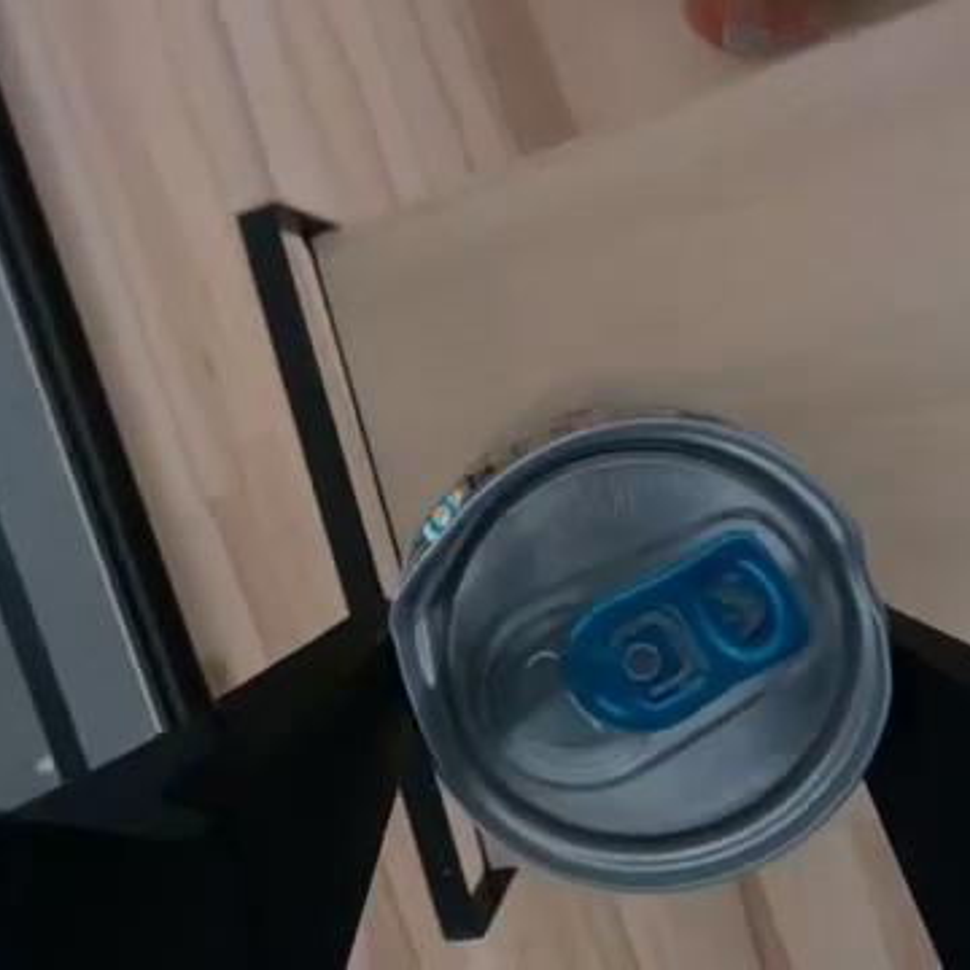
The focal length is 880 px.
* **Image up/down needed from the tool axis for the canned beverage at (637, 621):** up
